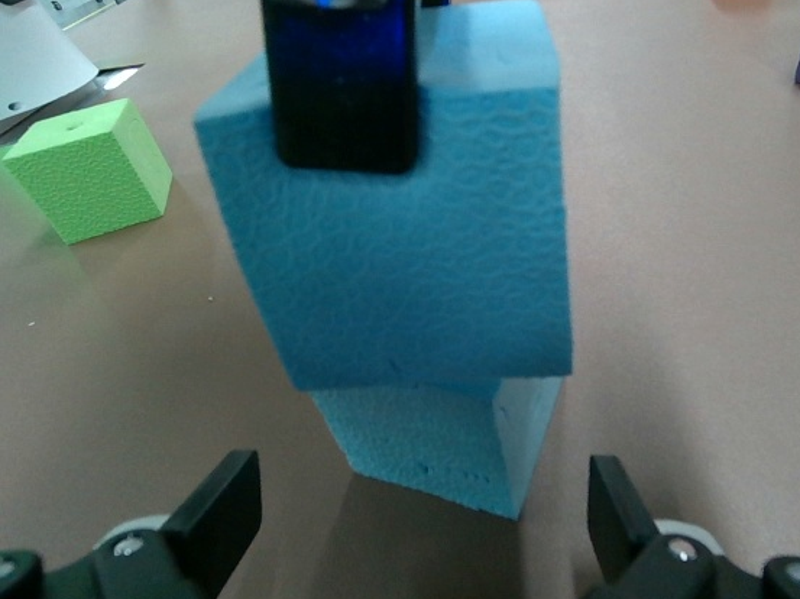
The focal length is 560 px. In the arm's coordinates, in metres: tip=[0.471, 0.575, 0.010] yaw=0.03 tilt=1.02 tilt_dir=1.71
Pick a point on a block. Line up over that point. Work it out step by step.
Block: pixel (91, 167)
Going straight down, the gripper lands at: (429, 466)
Gap right in the image ≈ -0.202 m
Gap up in the image ≈ 0.198 m
Image right, in the arm's axes = (cos(yaw), sin(yaw)) = (cos(0.03), sin(0.03)) = (1.000, 0.030)
Image up, in the arm's axes = (-sin(yaw), cos(yaw)) = (-0.030, 1.000)
Move = gap right * image right + gap up * image up = -0.202 * (1.000, 0.030) + 0.198 * (-0.030, 1.000) = (-0.208, 0.192) m
Target = tip + move = (0.471, 0.575) + (-0.208, 0.192) = (0.263, 0.767) m
Distance to move = sqrt((-0.208)^2 + 0.192^2) = 0.283 m
Lined up already (within 0.02 m)? 0.283 >= 0.02, so no
